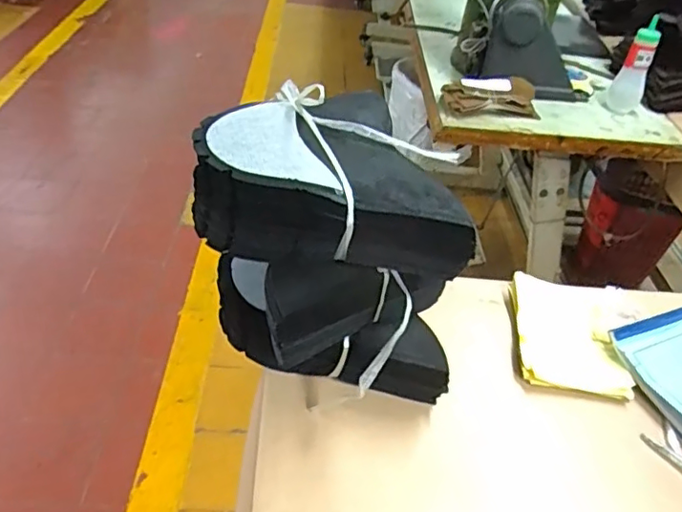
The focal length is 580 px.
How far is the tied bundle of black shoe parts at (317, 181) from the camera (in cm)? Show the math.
Endpoints: (193, 199), (475, 228)
Real span ≈ 27.5 cm
Span in the image = √((475 - 193)² + (228 - 199)²) = 283 px
Depth = focal length · real span / span in the image = 580 · 27.5 / 283 = 56.4 cm
